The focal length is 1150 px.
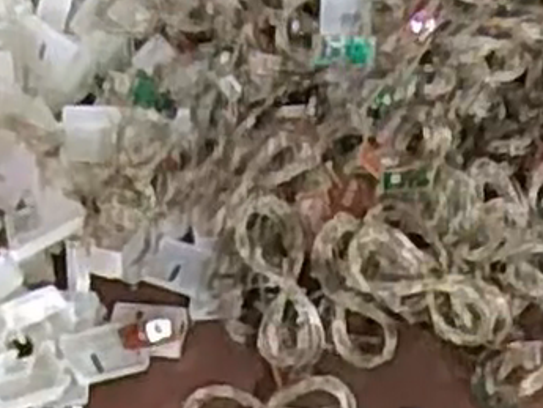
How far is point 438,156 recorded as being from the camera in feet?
1.25

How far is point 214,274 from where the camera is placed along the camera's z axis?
1.341 ft

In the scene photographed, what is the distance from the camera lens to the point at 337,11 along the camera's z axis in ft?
1.40

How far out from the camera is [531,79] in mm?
427

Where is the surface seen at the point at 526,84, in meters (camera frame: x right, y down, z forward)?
(0.095, -0.045, 0.427)

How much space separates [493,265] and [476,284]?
0.01m

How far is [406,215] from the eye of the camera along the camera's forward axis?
0.38 meters

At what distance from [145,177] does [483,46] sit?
129 mm

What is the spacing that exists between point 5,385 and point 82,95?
13.4 centimetres

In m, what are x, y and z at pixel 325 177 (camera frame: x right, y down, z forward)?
(0.018, -0.009, 0.389)

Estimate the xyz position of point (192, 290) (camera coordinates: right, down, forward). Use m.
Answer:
(-0.028, 0.031, 0.416)

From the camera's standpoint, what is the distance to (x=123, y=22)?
1.609 ft

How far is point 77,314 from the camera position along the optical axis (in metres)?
0.40

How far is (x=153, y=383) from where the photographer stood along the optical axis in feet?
1.31

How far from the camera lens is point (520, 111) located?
0.42 m
